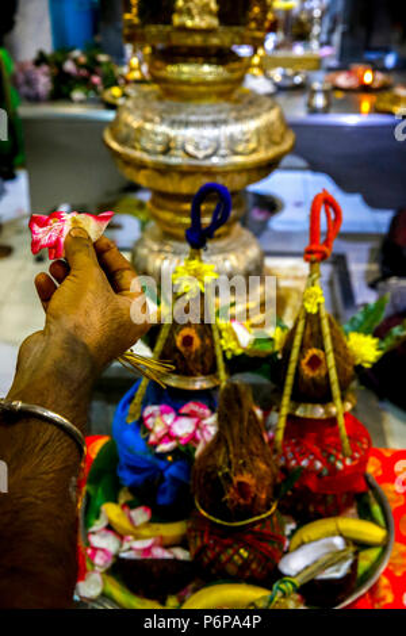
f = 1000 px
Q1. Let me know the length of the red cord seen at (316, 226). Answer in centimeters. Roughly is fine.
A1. I'd put the red cord seen at (316, 226) at 9 cm.

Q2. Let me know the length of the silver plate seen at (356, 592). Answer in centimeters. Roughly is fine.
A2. I'd put the silver plate seen at (356, 592) at 41 cm.

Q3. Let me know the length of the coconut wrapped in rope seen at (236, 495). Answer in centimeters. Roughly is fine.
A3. I'd put the coconut wrapped in rope seen at (236, 495) at 24 cm.

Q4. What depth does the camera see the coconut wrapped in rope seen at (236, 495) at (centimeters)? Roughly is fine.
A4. Close to 119 cm.

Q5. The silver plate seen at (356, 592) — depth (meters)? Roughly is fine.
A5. 1.23 m or so.

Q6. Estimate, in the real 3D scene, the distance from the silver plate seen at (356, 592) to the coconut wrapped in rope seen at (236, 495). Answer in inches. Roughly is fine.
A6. About 8 in apart.

